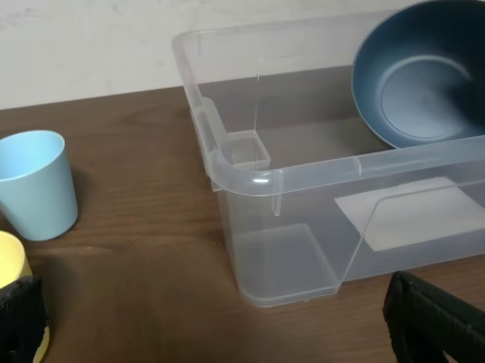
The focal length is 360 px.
With respect to the TCP, which is closer, the container at (x=348, y=208) or the blue bowl at (x=444, y=88)?
Answer: the container
